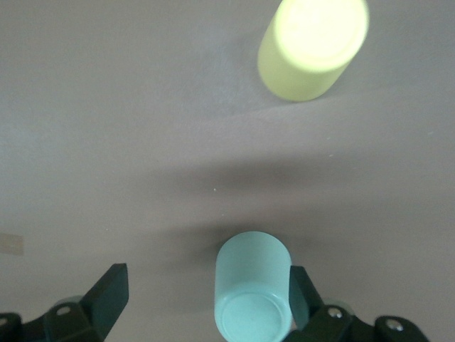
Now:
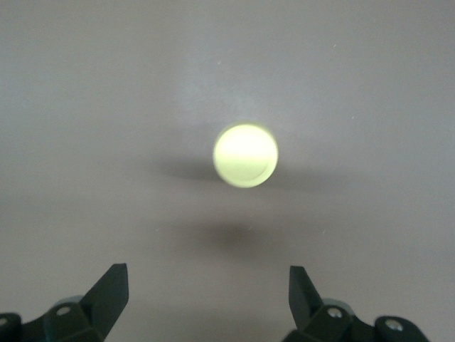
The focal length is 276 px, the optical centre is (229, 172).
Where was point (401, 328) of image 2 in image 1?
on the gripper
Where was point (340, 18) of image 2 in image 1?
out of view
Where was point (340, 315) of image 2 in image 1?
on the gripper
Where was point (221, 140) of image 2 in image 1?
[282, 12]
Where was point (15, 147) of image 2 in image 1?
[26, 137]
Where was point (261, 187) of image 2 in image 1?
[333, 98]
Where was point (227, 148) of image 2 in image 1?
[295, 18]
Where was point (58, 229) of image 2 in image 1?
[99, 222]
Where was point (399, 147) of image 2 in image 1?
out of view
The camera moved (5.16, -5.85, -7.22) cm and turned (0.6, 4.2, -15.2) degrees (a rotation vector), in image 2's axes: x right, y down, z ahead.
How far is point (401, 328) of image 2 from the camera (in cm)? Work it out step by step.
Same point in image 1: it moves with the camera, so can't triangulate
Depth ≈ 9.3 cm
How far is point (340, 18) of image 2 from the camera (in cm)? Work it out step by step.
Same point in image 1: out of view, so can't triangulate
Depth ≈ 30.3 cm
